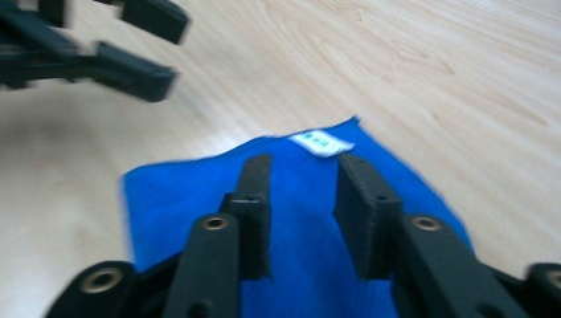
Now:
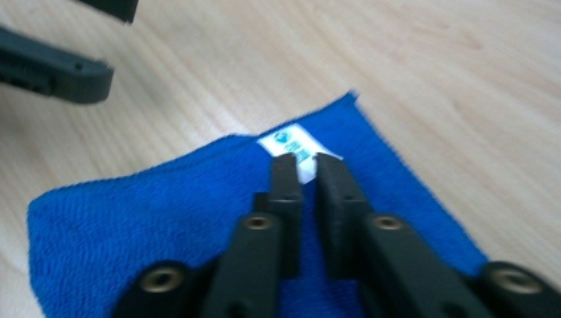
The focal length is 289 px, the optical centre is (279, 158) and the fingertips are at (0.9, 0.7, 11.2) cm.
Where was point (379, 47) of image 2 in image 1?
[374, 71]
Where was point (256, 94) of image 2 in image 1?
[277, 108]
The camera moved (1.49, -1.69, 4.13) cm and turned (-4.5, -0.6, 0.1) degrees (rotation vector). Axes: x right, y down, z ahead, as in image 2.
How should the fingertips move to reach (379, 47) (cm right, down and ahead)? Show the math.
In image 1: (374, 71)
Lens distortion: small
Without the rotation = (374, 71) rotated by (4.5, 0.6, -0.1) degrees = (380, 45)
Shift in y = 45 − 47 = -2 px, too small to triangulate
Depth ≈ 18.7 cm
Right of the camera = (x − centre x) × depth / focal length = (379 − 279) × 18.7 / 289 = 6.5 cm
Down from the camera = (y − centre y) × depth / focal length = (47 − 158) × 18.7 / 289 = -7.2 cm
From the fingertips = (right, down, depth) − fingertips = (6.5, -7.2, 18.7) − (0.9, 0.7, 11.2) = (5.6, -7.9, 7.5) cm
Would closing now pinch that exact spot? no
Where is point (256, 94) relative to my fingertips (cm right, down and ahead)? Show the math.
In image 1: (277, 108)
Lens distortion: small
Without the rotation = (277, 108) rotated by (4.5, 0.6, -0.1) degrees = (280, 84)
Shift in x = 280 − 256 = 24 px
Pixels from centre = 280 − 279 = 1 px
Depth = (focal length × move right − pixels from centre × move ahead) / shift = (289 × 1.49 − 1 × 4.13) / 24 = (430.61 − 4.13) / 24 = 426.48 / 24 = 17.8 cm
Right of the camera = (x − centre x) × depth / focal length = (256 − 279) × 17.8 / 289 = -1.4 cm
Down from the camera = (y − centre y) × depth / focal length = (94 − 158) × 17.8 / 289 = -3.9 cm
From the fingertips = (right, down, depth) − fingertips = (-1.4, -3.9, 17.8) − (0.9, 0.7, 11.2) = (-2.3, -4.6, 6.6) cm
Would closing now pinch that exact spot? no
